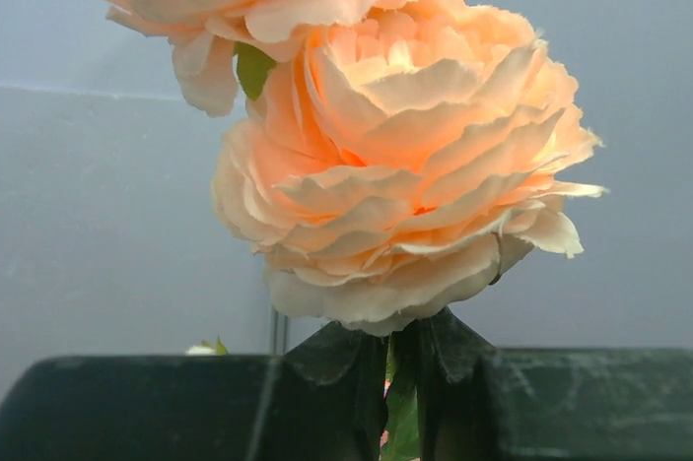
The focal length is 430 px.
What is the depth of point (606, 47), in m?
0.547
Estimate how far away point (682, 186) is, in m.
0.558
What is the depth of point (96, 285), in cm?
56.5
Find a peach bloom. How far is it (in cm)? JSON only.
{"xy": [389, 191], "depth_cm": 7.1}
